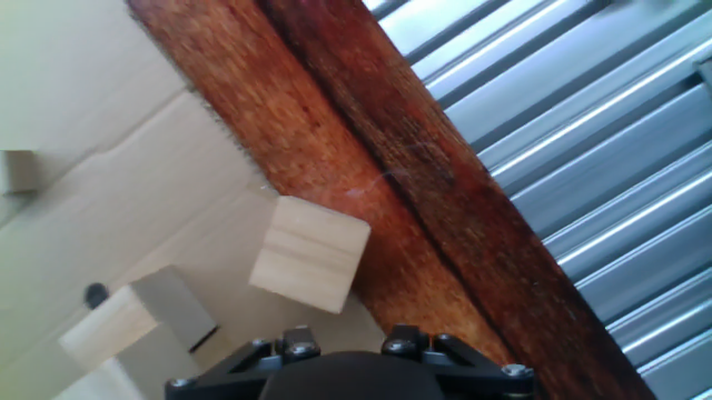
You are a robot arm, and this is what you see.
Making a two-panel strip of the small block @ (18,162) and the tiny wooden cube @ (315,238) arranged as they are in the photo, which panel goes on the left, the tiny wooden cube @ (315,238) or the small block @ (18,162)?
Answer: the small block
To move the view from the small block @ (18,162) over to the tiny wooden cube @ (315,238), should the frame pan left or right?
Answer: right
